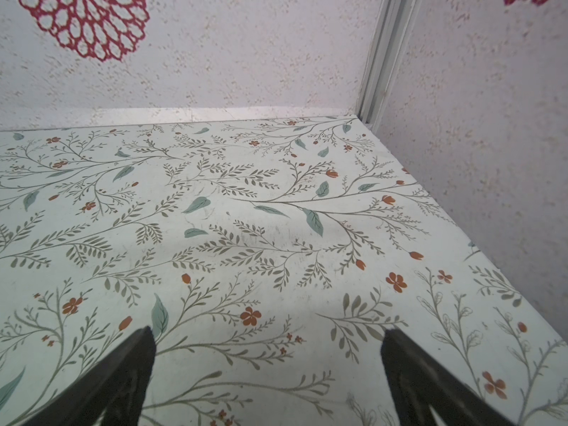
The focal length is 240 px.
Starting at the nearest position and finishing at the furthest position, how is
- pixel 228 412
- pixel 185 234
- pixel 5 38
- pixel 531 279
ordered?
1. pixel 228 412
2. pixel 185 234
3. pixel 531 279
4. pixel 5 38

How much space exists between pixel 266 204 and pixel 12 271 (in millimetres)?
233

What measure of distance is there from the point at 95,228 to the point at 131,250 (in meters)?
0.05

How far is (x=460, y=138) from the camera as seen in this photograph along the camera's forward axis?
0.31 metres

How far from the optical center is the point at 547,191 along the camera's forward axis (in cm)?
23.6

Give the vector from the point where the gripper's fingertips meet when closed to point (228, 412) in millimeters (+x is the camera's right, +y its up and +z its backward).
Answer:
(-27, -64, -48)

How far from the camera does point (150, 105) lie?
41.4cm

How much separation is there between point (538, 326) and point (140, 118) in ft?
1.82

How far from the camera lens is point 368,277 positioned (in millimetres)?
215

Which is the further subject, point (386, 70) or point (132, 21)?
point (386, 70)

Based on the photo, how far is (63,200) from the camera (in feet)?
0.83

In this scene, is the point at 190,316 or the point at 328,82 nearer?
the point at 190,316

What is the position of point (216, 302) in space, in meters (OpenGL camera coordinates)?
(-0.055, -0.066, -0.188)

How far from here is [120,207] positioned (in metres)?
0.25

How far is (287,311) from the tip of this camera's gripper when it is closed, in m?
0.10

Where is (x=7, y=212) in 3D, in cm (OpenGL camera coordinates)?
(-29.3, 0.0, -23.3)

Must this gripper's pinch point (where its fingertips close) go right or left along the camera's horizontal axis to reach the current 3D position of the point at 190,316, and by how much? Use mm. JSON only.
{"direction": "left", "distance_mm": 65}

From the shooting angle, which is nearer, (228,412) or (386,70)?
(228,412)

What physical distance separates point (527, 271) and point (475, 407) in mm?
281

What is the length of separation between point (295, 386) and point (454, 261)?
0.18m

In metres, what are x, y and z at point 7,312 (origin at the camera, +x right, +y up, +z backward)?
(-0.210, -0.070, -0.169)

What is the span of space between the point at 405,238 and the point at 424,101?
22.3 cm

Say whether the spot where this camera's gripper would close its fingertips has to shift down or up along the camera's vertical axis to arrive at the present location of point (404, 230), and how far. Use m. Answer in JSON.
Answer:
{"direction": "up", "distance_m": 0.032}

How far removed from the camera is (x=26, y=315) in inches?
6.65

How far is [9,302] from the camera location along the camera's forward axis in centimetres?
17.4

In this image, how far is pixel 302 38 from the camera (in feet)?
1.29

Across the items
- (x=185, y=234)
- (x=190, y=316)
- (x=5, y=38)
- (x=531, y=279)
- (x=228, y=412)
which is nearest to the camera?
(x=228, y=412)
